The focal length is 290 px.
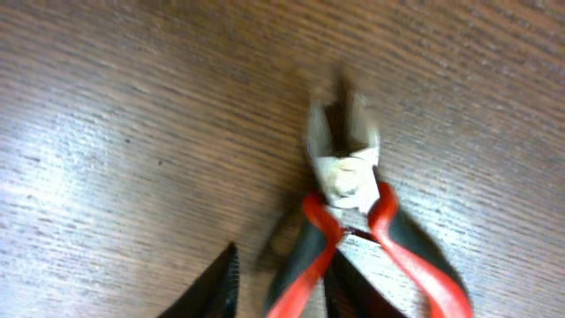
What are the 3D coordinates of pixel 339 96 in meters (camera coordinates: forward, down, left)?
(0.071, -0.016, -0.014)

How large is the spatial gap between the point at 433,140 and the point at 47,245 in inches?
4.93

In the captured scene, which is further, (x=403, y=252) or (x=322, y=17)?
(x=403, y=252)

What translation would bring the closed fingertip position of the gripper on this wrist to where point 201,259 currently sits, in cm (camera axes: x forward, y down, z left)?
(0.1, 0.0, 2.7)

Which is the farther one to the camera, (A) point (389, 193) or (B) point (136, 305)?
(B) point (136, 305)

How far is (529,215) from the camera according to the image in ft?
0.29

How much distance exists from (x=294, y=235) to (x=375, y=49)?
0.06 m

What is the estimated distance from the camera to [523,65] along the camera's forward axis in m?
0.07

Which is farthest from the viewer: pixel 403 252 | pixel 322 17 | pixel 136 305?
pixel 136 305

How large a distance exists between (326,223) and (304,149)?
2.1 centimetres

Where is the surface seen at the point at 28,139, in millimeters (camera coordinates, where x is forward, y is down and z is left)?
(77, -6, 70)

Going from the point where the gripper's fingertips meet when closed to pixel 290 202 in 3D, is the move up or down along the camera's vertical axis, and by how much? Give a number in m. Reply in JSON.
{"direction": "up", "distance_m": 0.021}

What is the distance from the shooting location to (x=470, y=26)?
6.4cm

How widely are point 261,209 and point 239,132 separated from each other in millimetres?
25

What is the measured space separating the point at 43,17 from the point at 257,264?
0.09 metres

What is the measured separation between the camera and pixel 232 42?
0.07m

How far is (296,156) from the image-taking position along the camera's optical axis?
7.9cm

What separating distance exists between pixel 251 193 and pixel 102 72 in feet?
0.16

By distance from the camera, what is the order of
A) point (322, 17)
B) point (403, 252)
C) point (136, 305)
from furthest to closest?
point (136, 305)
point (403, 252)
point (322, 17)

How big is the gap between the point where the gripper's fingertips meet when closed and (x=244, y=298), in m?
0.02

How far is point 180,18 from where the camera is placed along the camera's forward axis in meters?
0.06

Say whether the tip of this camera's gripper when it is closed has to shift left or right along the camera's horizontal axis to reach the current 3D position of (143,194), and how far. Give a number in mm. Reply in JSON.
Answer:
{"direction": "left", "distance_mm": 41}

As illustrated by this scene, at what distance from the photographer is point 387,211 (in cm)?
8.0

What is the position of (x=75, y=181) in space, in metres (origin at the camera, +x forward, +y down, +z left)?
(0.083, 0.006, 0.061)

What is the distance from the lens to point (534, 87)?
2.77 inches

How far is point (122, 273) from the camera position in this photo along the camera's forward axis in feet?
0.33
